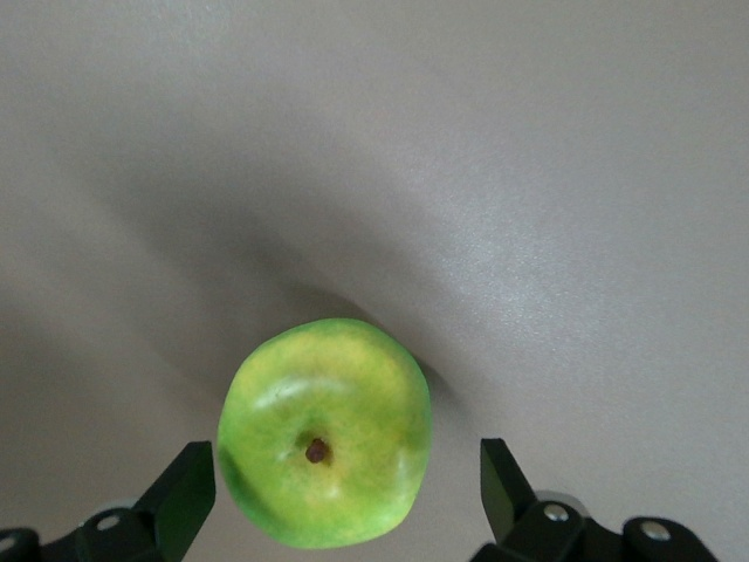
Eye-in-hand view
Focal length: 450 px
Where is the apple at 324,431 vertically relative to where my hand is pointing, in the wrist camera image? Answer in cm.
up: 1.5cm
Which way, and how far, should the hand shift sideways to be centered on the apple at 324,431? Answer in cm.
left: 0.6cm
